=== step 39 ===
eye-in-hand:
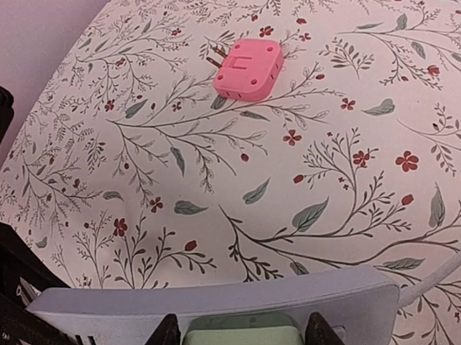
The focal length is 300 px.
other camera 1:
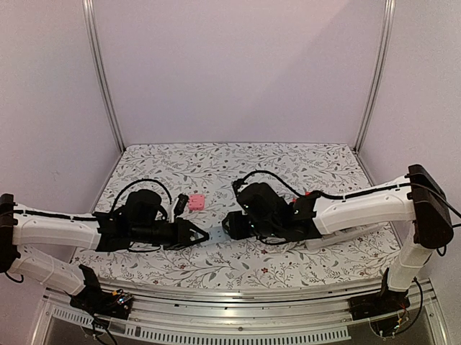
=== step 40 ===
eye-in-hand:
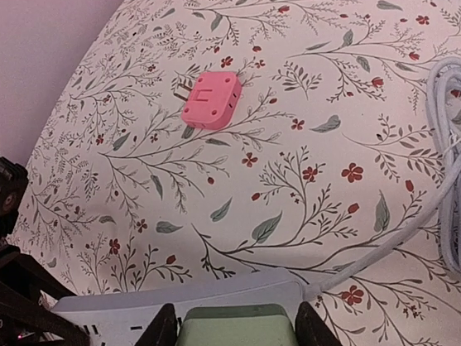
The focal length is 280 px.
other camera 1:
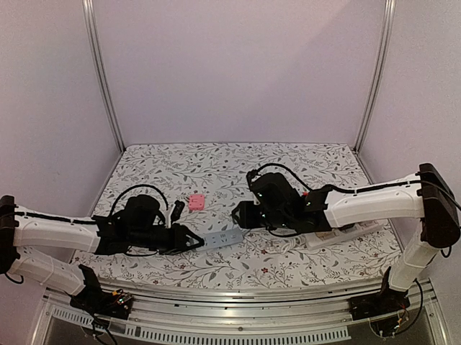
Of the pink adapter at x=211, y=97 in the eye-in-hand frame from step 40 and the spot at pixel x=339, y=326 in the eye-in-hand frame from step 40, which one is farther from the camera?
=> the pink adapter at x=211, y=97 in the eye-in-hand frame from step 40
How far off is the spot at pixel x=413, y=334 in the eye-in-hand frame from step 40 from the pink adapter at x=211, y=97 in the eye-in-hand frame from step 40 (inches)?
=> 11.0 inches
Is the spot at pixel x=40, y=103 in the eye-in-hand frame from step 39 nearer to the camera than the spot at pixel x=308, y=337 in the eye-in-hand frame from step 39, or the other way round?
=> the spot at pixel x=308, y=337 in the eye-in-hand frame from step 39
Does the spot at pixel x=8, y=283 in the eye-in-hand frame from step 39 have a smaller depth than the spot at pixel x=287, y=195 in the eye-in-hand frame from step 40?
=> yes
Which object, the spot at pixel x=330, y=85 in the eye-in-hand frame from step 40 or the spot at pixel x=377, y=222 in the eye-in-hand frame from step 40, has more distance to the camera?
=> the spot at pixel x=330, y=85 in the eye-in-hand frame from step 40
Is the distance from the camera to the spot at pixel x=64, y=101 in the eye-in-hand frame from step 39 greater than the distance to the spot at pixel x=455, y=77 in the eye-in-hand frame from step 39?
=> yes
